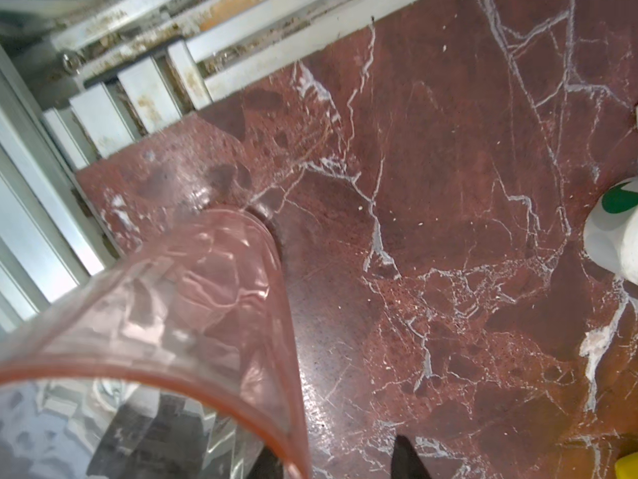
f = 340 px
**Question:** Depth to the point at 17,249, please.
[a] 7.6in
[b] 14.3in
**Answer:** [a] 7.6in

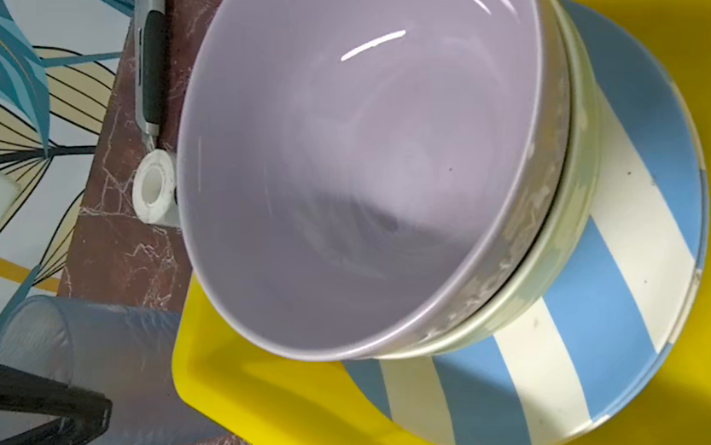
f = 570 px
**Question:** Depth to the point at 90,149, please.
[a] 15.1in
[b] 78.9in
[c] 26.2in
[d] 45.5in
**Answer:** [c] 26.2in

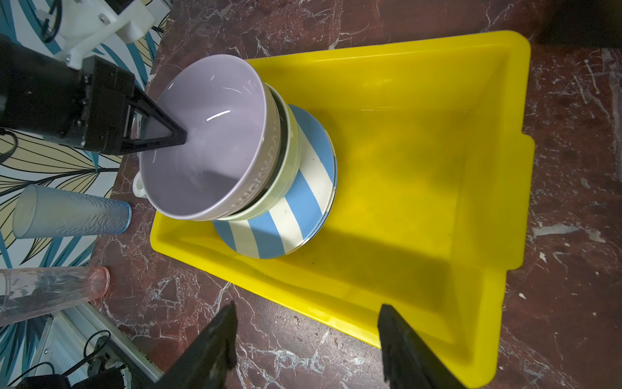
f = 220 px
**Question:** Depth to the point at 524,214, please.
[a] 1.6in
[b] 0.8in
[c] 3.1in
[d] 5.8in
**Answer:** [d] 5.8in

